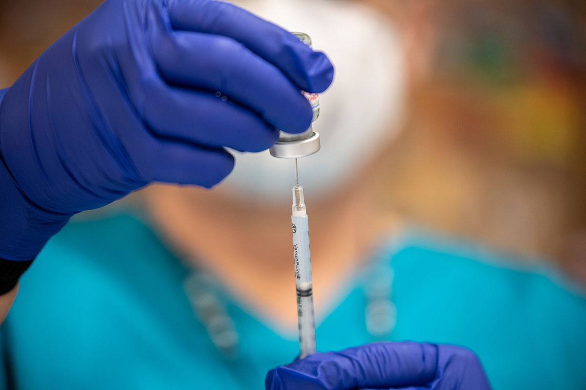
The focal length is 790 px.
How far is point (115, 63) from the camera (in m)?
0.27
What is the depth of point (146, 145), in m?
0.27
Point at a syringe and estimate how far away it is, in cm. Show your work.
Location: (303, 269)
Edges: (295, 160), (308, 354)
Size in pixels = sqrt((308 - 295)**2 + (354 - 160)**2) = 194 px
Actual size ~ 7.8 cm
Depth = focal length * actual size / size in pixels = 790 * 7.8 / 194 = 31.8 cm
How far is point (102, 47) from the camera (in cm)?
27.3
